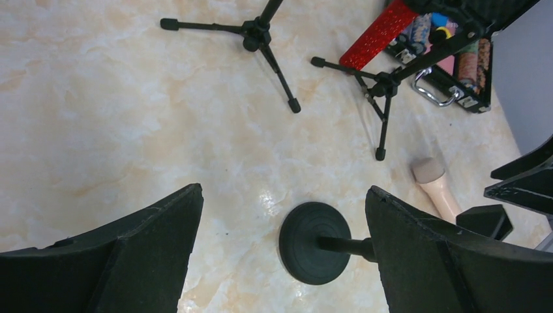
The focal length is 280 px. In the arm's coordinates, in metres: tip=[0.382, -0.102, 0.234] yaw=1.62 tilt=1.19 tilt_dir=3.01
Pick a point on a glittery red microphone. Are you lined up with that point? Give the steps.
Glittery red microphone: pixel (396, 17)
Where the gripper would land, going straight down: (208, 218)
Offset right in the picture ≈ 0.203 m
Offset up in the picture ≈ 0.257 m
Picture right, in the arm's axes = (cos(yaw), sin(yaw)) = (cos(1.62), sin(1.62)) = (-0.049, 0.999)
Picture up, in the arm's axes = (-sin(yaw), cos(yaw)) = (-0.999, -0.049)
Move = offset right × picture right + offset up × picture up = 0.203 × (-0.049, 0.999) + 0.257 × (-0.999, -0.049) = (-0.267, 0.190) m
Target = tip + move = (0.382, -0.102) + (-0.267, 0.190) = (0.115, 0.088) m
Distance to move = √((-0.267)² + 0.190²) = 0.328 m
Lined up (within 0.02 m)? 0.328 ≥ 0.02, so no
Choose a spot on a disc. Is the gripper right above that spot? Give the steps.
Disc: pixel (313, 221)
Where the gripper would land, going straight down: (208, 218)
Offset right in the picture ≈ 0.138 m
Offset up in the picture ≈ 0.000 m
Picture right, in the arm's axes = (cos(yaw), sin(yaw)) = (cos(1.62), sin(1.62)) = (-0.049, 0.999)
Picture up, in the arm's axes = (-sin(yaw), cos(yaw)) = (-0.999, -0.049)
Move = offset right × picture right + offset up × picture up = 0.138 × (-0.049, 0.999) + 0.000 × (-0.999, -0.049) = (-0.007, 0.138) m
Target = tip + move = (0.382, -0.102) + (-0.007, 0.138) = (0.375, 0.036) m
Distance to move = √((-0.007)² + 0.138²) = 0.138 m
Lined up (within 0.02 m)? 0.138 ≥ 0.02, so no
